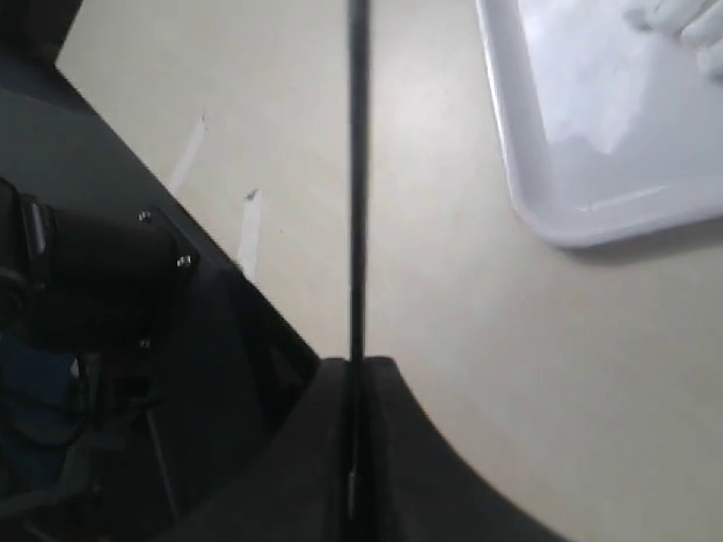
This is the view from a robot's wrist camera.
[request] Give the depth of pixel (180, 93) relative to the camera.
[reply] Relative to the camera, pixel (180, 93) sits at a depth of 48.8cm.
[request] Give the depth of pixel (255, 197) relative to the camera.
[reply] Relative to the camera, pixel (255, 197) sits at a depth of 39.4cm.
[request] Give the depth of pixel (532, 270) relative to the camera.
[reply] Relative to the camera, pixel (532, 270) sits at a depth of 25.5cm.
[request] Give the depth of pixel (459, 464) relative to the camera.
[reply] Relative to the camera, pixel (459, 464) sits at a depth of 7.9cm.
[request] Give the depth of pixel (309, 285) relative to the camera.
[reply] Relative to the camera, pixel (309, 285) sits at a depth of 34.4cm.
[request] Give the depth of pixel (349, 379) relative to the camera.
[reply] Relative to the camera, pixel (349, 379) sits at a depth of 10.6cm.
